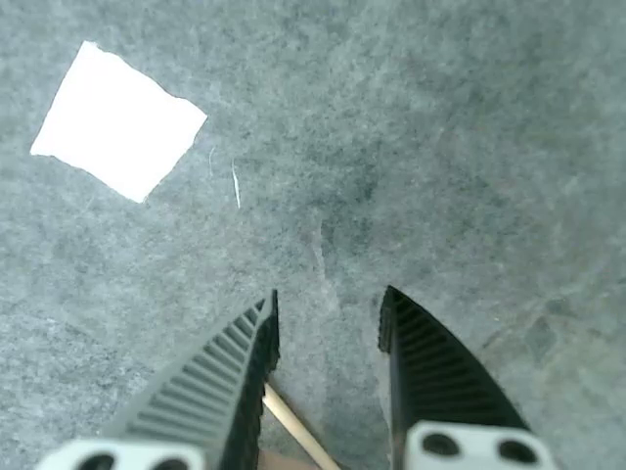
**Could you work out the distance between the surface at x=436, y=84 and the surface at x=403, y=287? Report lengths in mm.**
64 mm

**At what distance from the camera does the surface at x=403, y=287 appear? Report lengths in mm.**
147 mm

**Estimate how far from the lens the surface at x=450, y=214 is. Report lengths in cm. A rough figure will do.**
14 cm

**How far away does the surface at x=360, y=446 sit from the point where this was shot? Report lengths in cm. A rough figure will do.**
18 cm

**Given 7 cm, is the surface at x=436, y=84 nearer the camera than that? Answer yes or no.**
no

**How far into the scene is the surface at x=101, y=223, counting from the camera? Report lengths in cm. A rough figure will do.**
13 cm

